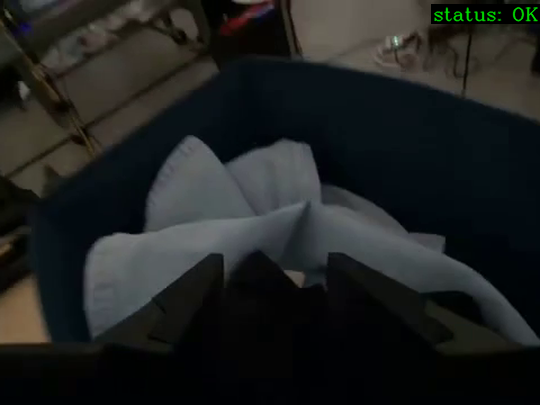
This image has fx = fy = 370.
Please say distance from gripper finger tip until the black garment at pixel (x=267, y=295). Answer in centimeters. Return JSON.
{"answer_cm": 11.7}
